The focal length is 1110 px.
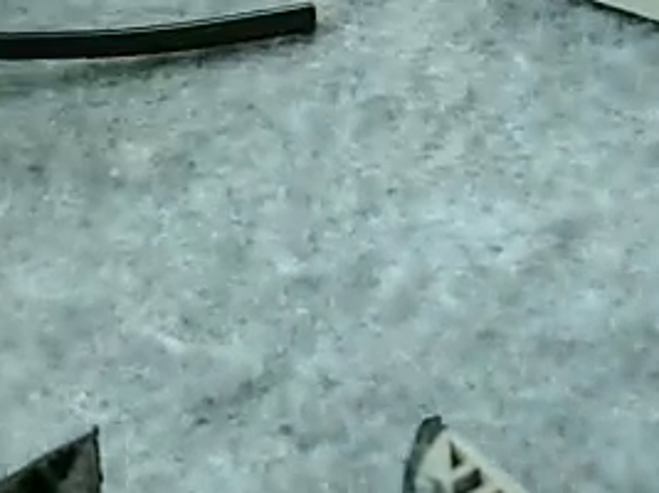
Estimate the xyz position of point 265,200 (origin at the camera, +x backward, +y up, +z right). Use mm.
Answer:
(-162, 7, -9)

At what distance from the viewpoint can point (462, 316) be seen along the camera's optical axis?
0.148m

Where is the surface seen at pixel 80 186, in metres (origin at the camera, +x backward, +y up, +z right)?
(-0.167, 0.009, -0.038)

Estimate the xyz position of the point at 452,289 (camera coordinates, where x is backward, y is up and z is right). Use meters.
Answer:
(-0.150, -0.006, 0.016)

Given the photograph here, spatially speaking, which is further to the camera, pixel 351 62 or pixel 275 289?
pixel 351 62

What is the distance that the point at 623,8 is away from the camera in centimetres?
17.5

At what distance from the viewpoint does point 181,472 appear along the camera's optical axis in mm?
138

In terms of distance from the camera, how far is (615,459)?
13.6cm

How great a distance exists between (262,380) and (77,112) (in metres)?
0.059

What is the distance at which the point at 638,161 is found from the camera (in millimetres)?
160

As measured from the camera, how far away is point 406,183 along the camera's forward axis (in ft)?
0.530

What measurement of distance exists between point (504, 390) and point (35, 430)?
0.061 metres

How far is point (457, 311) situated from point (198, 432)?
0.122 feet

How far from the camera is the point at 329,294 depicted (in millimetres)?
152

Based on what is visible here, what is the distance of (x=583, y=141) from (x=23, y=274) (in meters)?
0.081

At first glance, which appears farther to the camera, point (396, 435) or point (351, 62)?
point (351, 62)

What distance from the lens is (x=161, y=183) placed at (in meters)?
0.166

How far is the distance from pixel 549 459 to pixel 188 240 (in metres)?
0.058

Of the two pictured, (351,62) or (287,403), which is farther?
(351,62)

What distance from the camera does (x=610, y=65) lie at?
6.72 inches

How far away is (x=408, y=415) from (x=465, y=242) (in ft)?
0.089
